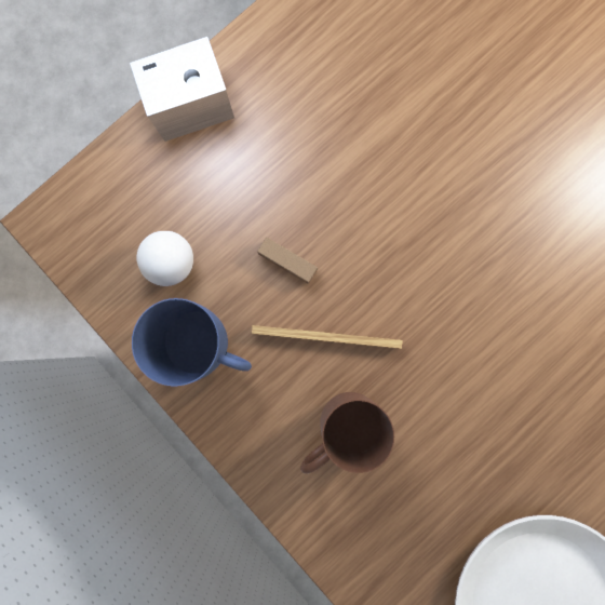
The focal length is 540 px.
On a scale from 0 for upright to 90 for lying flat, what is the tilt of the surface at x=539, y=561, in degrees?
90°
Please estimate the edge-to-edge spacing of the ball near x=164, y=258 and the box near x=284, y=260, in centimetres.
7.8 cm
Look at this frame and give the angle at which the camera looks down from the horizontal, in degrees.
85°
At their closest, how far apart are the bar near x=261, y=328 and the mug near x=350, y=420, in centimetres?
6.0 cm
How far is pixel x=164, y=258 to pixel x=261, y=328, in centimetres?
14.3 cm
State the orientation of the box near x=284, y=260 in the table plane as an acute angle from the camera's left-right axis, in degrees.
31°
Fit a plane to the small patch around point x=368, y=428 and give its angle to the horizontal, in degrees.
0°
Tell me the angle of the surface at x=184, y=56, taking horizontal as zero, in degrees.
0°
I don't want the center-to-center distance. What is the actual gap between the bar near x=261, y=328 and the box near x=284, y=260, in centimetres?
5.9 cm
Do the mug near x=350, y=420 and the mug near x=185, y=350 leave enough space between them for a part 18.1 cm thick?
no
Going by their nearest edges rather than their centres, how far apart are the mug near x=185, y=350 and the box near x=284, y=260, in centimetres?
9.3 cm
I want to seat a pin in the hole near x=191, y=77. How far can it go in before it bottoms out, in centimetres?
1.8 cm
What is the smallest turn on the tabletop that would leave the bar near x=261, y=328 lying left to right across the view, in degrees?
6°
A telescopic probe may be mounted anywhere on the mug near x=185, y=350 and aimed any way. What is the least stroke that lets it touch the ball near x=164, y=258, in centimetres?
2.9 cm
